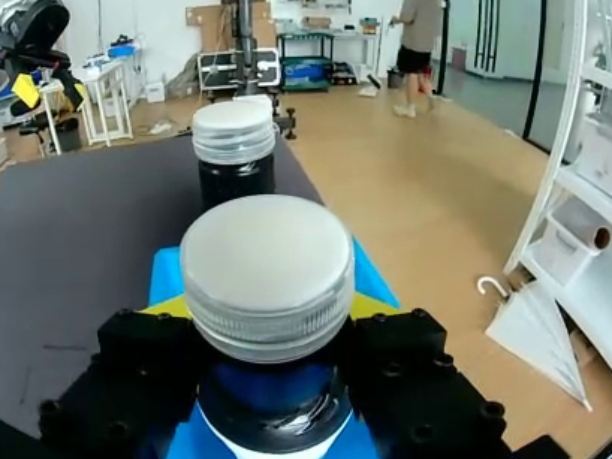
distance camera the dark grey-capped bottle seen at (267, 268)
75 mm
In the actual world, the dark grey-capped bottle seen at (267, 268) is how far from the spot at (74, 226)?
431 mm
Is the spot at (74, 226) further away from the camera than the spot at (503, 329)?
No
